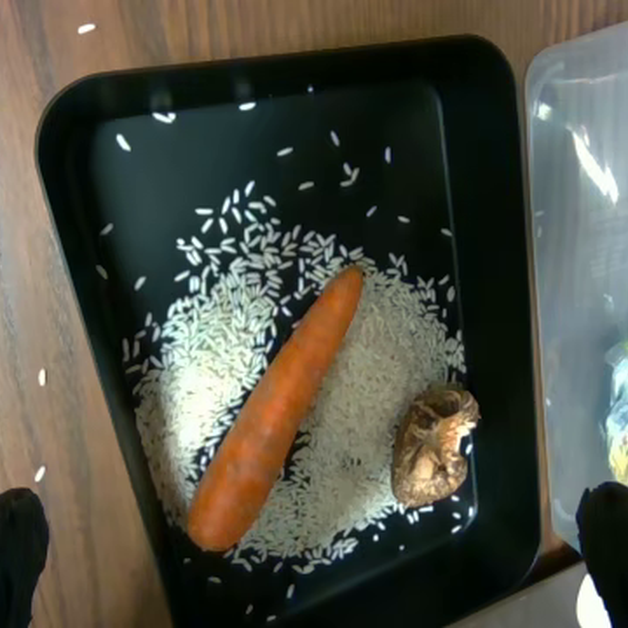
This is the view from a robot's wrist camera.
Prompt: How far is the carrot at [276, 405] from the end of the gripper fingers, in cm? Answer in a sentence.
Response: Right now, the carrot at [276, 405] is 14.3 cm from the gripper tips.

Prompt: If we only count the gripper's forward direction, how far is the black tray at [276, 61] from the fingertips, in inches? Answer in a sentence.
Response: The black tray at [276, 61] lies ahead of the gripper tips, along the gripper axis, by 5.7 in.

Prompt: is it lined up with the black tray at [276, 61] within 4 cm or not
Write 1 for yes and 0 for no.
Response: 0

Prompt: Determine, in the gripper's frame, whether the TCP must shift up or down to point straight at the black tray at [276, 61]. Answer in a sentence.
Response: For pointing at the black tray at [276, 61], the required vertical shift in the end effector's frame is up.

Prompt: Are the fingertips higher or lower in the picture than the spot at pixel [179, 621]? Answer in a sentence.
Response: The fingertips are higher in the picture.

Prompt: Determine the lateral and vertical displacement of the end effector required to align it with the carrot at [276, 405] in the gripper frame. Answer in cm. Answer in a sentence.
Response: To line the gripper up with the carrot at [276, 405] in its own frame, it should move 1.5 cm left and 6.6 cm down.

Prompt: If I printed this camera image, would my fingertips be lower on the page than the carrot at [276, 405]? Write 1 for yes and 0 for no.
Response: 1.

